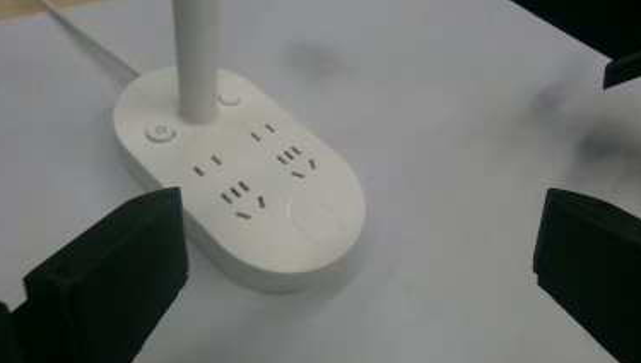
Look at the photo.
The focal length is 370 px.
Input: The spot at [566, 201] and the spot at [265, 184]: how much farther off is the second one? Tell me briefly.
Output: Estimated 0.139 m.
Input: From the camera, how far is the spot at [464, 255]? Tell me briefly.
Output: It's roughly 0.260 m from the lens.
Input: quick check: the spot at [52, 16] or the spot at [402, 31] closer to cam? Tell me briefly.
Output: The closer one is the spot at [52, 16].
